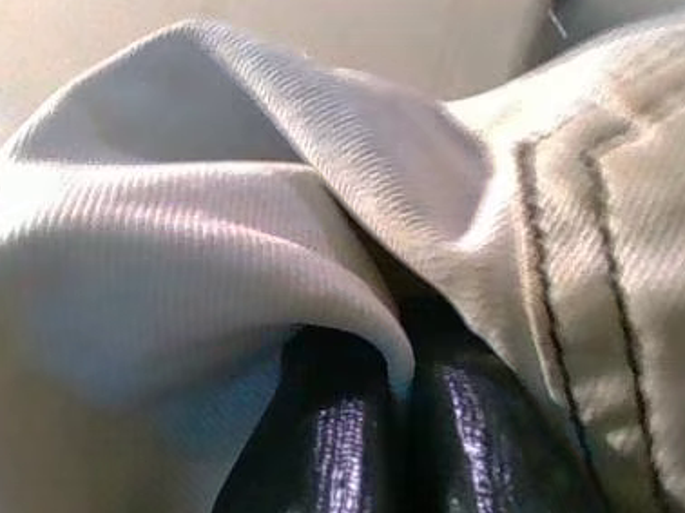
<question>In this picture, how far from the camera is the point at (109, 82) in centimetres? A rough figure will do. Just the number.</question>
<answer>10</answer>
<question>Report the depth value at the point at (486, 214). [centimetres] A rough figure will do. Just the number.</question>
<answer>9</answer>
<question>what is distance of the point at (593, 281) to the camera
[centimetres] A rough figure will do. Just the number.</question>
<answer>8</answer>
